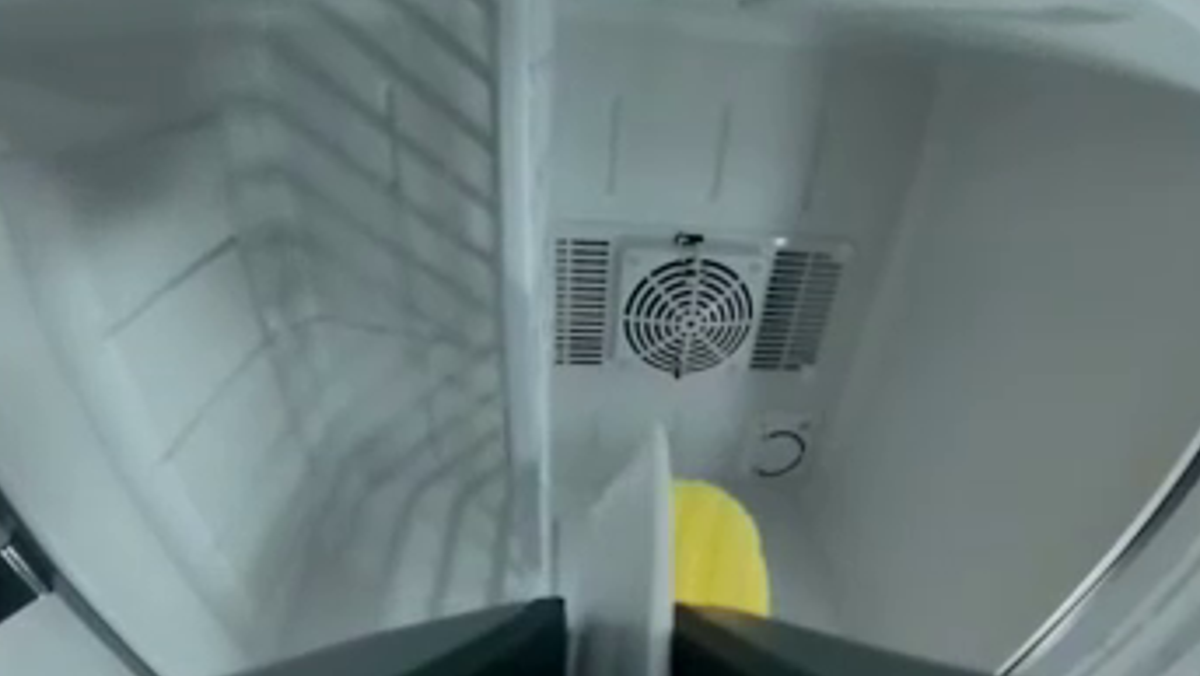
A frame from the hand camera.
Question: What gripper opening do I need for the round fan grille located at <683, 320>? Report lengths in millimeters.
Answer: 82 millimeters

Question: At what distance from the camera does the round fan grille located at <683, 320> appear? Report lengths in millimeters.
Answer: 328 millimeters

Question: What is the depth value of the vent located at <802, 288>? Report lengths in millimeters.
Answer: 333 millimeters

